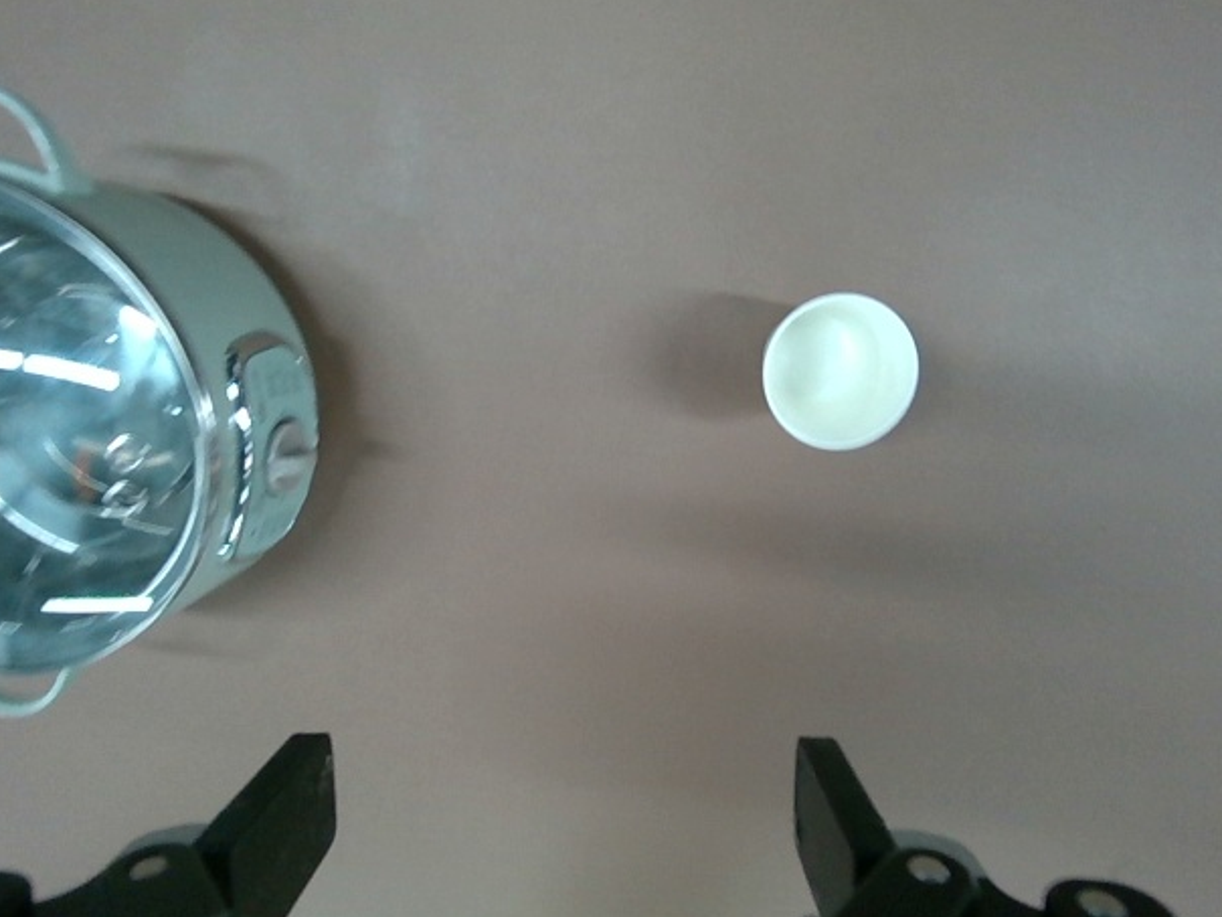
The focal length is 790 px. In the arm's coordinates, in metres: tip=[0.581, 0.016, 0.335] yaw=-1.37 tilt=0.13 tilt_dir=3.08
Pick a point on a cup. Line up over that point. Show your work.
Cup: at (842, 353)
Spot straight below the gripper: (614, 468)
Offset right in the picture ≈ 0.138 m
Offset up in the picture ≈ 0.070 m
Picture right, in the arm's axes = (cos(yaw), sin(yaw)) = (cos(-1.37), sin(-1.37)) = (0.199, -0.980)
Picture up, in the arm's axes = (-sin(yaw), cos(yaw)) = (0.980, 0.199)
Move = offset right × picture right + offset up × picture up = 0.138 × (0.199, -0.980) + 0.070 × (0.980, 0.199) = (0.096, -0.121) m
New position = tip + move = (0.581, 0.016) + (0.096, -0.121) = (0.677, -0.105) m
Length of the move = √(0.096² + (-0.121)²) = 0.154 m
Lined up before moving (within 0.02 m)? 0.154 ≥ 0.02, so no
